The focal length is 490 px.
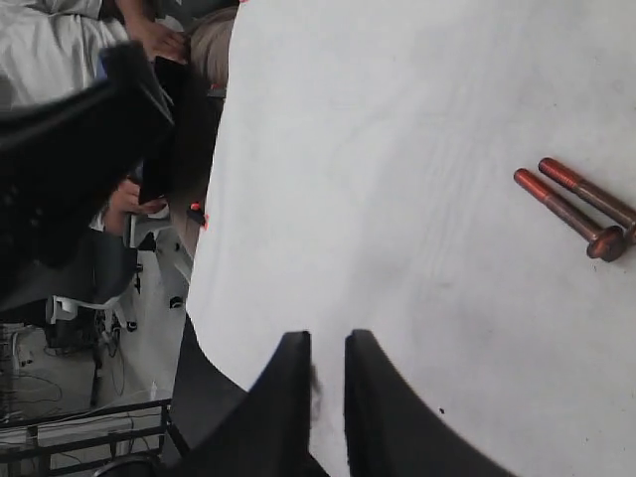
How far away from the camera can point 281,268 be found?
1.592ft

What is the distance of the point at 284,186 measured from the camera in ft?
1.621

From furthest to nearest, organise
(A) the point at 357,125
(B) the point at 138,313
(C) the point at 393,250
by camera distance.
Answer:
(B) the point at 138,313 > (A) the point at 357,125 > (C) the point at 393,250

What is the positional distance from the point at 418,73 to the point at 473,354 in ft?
0.669

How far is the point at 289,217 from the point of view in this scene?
0.483m

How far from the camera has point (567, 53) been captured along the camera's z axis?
28.0 centimetres

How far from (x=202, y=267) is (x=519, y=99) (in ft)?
1.458

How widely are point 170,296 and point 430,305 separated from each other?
2.365 meters

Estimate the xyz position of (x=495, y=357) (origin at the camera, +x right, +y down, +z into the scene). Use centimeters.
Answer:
(10.4, 8.5, 29.7)

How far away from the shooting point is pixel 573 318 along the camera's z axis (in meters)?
0.263

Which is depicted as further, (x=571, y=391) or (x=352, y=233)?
(x=352, y=233)

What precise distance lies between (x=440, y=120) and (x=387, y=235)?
0.094 meters

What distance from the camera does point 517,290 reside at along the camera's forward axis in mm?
289

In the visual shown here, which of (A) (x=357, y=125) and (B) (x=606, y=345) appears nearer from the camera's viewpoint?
(B) (x=606, y=345)

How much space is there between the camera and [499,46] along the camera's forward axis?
1.036 ft

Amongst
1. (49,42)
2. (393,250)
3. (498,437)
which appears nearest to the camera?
(498,437)

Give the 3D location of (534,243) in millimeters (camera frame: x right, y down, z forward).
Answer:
(122, 16, 284)

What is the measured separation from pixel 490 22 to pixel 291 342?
0.293 meters

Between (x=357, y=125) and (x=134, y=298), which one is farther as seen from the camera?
(x=134, y=298)

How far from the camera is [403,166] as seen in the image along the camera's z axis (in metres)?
0.369

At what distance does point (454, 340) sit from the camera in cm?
32.0

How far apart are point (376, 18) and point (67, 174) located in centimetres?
32.1

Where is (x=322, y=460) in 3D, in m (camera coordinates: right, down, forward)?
(0.000, 0.204, 0.412)
